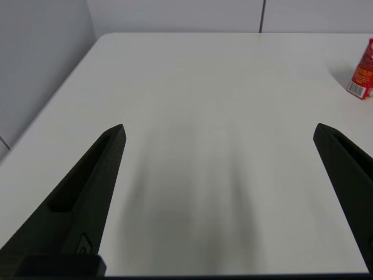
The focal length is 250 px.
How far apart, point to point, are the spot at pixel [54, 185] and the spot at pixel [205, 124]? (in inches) 7.8 in.
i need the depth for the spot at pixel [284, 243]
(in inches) 8.7 in.
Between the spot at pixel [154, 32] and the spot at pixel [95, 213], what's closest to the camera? The spot at pixel [95, 213].
